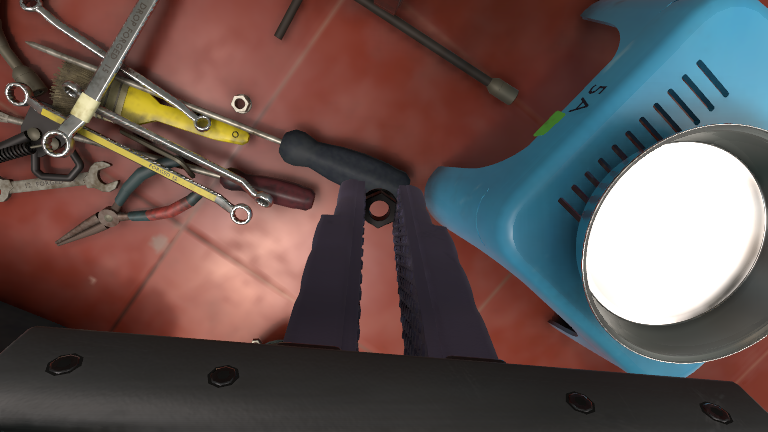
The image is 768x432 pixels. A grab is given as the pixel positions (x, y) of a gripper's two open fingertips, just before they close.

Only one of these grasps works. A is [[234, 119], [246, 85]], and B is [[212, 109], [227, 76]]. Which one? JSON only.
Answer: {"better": "A", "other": "misses"}

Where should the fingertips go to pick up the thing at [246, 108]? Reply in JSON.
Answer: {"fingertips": [[242, 123], [243, 82]]}

